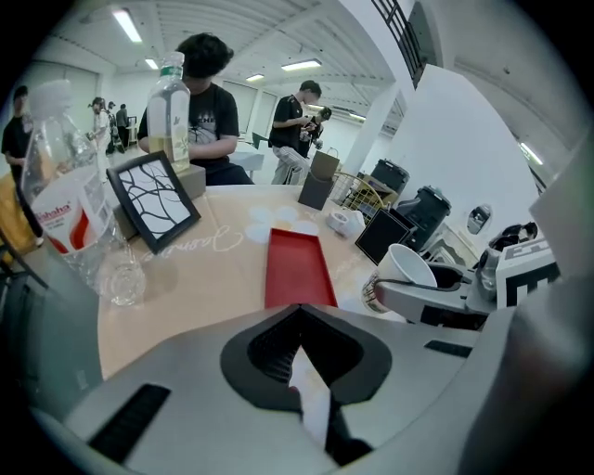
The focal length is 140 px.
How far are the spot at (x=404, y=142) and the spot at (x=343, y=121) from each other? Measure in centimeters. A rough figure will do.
312
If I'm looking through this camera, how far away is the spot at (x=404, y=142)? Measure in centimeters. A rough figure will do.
203
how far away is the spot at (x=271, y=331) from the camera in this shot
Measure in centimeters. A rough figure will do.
7
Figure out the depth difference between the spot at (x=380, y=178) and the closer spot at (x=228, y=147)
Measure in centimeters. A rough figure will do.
141
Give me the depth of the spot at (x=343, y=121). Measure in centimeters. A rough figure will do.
407
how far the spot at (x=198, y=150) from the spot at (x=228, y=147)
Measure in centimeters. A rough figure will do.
16
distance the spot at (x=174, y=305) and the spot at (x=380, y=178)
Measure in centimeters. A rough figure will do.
263
